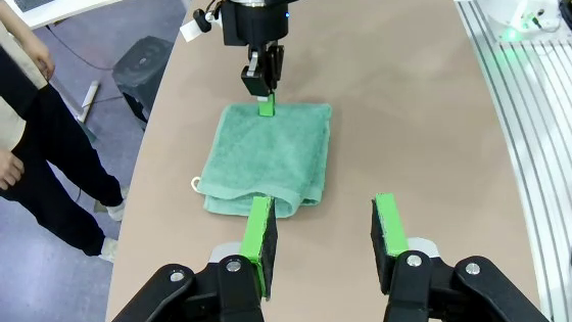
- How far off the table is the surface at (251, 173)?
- 1.7 cm
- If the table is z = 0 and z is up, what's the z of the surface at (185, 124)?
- 0.0 cm
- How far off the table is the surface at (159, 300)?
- 37.3 cm
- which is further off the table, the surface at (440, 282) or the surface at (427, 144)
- the surface at (440, 282)
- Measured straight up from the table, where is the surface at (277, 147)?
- 1.8 cm
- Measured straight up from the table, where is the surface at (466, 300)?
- 35.4 cm
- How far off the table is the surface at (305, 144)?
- 2.1 cm
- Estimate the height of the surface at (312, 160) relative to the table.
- 1.9 cm
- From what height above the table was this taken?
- 46.4 cm
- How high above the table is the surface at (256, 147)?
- 1.6 cm
